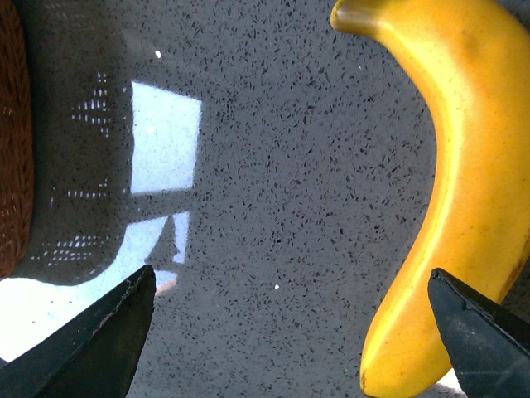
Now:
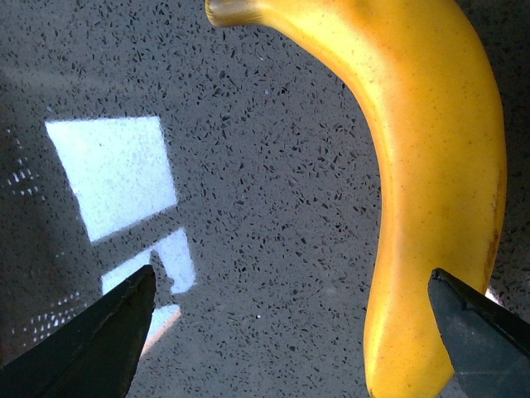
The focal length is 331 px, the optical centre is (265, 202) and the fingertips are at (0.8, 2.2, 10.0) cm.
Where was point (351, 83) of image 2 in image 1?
[437, 106]
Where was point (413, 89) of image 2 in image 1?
[491, 123]
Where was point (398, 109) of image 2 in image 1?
[473, 136]
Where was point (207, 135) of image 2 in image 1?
[289, 116]
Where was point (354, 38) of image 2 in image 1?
[455, 70]
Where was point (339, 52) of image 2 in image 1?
[438, 78]
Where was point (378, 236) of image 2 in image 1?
[409, 246]
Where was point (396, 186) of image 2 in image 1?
[449, 198]
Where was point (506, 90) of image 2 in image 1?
out of view
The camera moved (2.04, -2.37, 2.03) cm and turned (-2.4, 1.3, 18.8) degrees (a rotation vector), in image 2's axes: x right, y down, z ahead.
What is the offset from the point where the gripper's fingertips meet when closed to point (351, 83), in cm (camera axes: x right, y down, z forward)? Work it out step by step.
In image 1: (437, 106)
Lens distortion: small
Without the rotation = (437, 106) rotated by (2.4, -1.3, -18.8) degrees = (388, 42)
Disparity in y = 42 − 83 = -41 px
Pixels from centre = 42 − 202 = -160 px
Depth = (focal length × move down − pixels from centre × move ahead) / disparity = (331 × (-2.37) − (-160) × 2.03) / (-41) = (-784.47 − (-324.8)) / (-41) = -459.67 / (-41) = 11.2 cm
Right of the camera = (x − centre x) × depth / focal length = (351 − 265) × 11.2 / 331 = 2.9 cm
Down from the camera = (y − centre y) × depth / focal length = (83 − 202) × 11.2 / 331 = -4.0 cm
From the fingertips = (right, down, depth) − fingertips = (2.9, -4.0, 11.2) − (0.8, 2.2, 10.0) = (2.1, -6.2, 1.2) cm
Would the fingertips close on that exact spot? no
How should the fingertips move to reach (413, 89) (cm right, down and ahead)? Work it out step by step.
In image 1: (491, 123)
Lens distortion: small
Without the rotation = (491, 123) rotated by (2.4, -1.3, -18.8) degrees = (444, 42)
Disparity in y = 42 − 89 = -47 px
Pixels from centre = 42 − 202 = -160 px
Depth = (focal length × move down − pixels from centre × move ahead) / disparity = (331 × (-2.37) − (-160) × 2.03) / (-47) = (-784.47 − (-324.8)) / (-47) = -459.67 / (-47) = 9.8 cm
Right of the camera = (x − centre x) × depth / focal length = (413 − 265) × 9.8 / 331 = 4.4 cm
Down from the camera = (y − centre y) × depth / focal length = (89 − 202) × 9.8 / 331 = -3.3 cm
From the fingertips = (right, down, depth) − fingertips = (4.4, -3.3, 9.8) − (0.8, 2.2, 10.0) = (3.6, -5.5, -0.2) cm
Would the fingertips close on that exact spot? no
